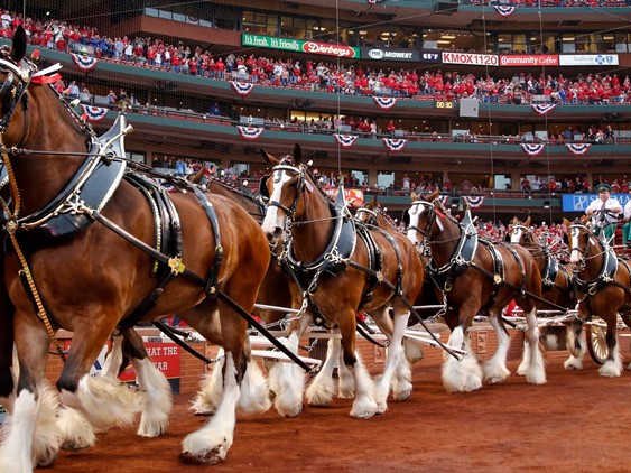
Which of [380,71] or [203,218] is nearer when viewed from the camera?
[203,218]

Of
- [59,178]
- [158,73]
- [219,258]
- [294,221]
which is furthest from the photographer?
[158,73]

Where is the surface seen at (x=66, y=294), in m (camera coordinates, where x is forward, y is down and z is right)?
(4.37, 0.36, -1.53)

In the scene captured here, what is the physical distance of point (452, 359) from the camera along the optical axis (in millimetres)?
10615

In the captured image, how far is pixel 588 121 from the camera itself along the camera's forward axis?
46.7m

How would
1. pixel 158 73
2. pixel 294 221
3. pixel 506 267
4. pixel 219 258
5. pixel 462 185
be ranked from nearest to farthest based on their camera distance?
pixel 219 258, pixel 294 221, pixel 506 267, pixel 158 73, pixel 462 185

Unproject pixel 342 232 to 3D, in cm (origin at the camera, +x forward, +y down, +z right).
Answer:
(828, -4, 31)

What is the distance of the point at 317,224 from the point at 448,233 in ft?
11.0

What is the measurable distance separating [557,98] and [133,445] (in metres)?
42.2

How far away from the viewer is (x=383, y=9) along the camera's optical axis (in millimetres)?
43753

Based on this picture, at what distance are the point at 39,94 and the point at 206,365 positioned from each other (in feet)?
23.5

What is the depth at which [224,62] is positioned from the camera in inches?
1542

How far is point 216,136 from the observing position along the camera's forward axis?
3333 cm

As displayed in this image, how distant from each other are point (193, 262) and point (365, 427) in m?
3.06

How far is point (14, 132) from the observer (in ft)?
14.1

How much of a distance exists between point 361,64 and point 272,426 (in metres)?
39.8

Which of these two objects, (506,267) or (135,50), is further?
(135,50)

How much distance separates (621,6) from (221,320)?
47821 millimetres

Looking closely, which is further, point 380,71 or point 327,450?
point 380,71

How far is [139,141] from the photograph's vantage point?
3212 cm

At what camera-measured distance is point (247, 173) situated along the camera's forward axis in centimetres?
3512

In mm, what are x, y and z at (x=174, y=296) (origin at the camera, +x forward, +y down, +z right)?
(5353, 450, -1059)

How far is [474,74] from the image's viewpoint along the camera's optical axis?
4709 cm
